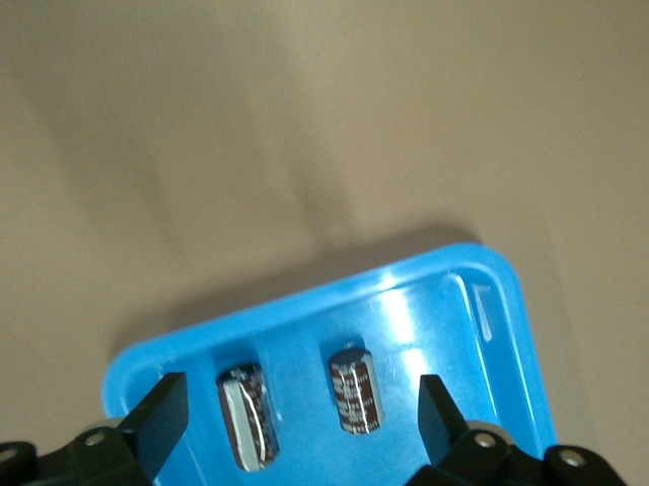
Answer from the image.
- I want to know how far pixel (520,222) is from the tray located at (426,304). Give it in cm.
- 8.3 centimetres
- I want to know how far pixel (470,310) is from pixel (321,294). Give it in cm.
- 10.8 centimetres
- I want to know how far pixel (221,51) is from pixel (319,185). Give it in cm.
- 10.0 centimetres
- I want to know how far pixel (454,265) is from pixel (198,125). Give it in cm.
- 17.8 centimetres
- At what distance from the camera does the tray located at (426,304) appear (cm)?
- 26.6 centimetres
